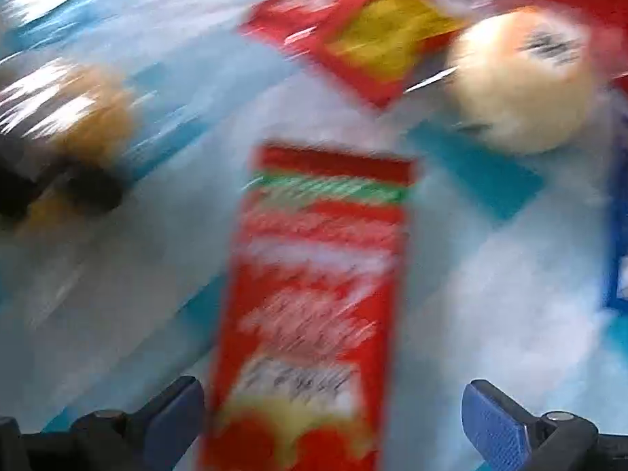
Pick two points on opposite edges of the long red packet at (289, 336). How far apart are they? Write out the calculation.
True span ≈ 5.4 cm
Edge pixels: (219, 327), (389, 349)
Span in pixels = √((389 - 219)² + (349 - 327)²) = 171 px
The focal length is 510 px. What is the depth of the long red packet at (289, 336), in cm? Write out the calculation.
Distance from the camera = focal length × true span / span in pixels = 510 × 5.4 / 171 = 16.1 cm
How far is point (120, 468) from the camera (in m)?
0.07
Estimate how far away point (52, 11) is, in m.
0.24
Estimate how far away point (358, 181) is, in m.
0.17
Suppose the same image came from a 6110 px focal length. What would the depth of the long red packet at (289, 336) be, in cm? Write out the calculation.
Distance from the camera = focal length × true span / span in pixels = 6110 × 5.4 / 171 = 192.9 cm
